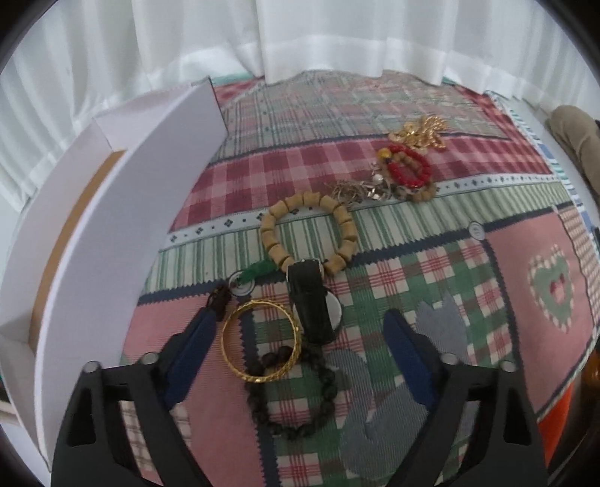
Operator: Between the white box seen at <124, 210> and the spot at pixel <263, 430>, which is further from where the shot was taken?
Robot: It's the white box seen at <124, 210>.
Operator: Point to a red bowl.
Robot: I can't see the red bowl here.
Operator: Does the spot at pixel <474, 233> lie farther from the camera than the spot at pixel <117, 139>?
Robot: no
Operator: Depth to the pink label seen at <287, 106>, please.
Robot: I don't see the pink label anywhere in the frame.
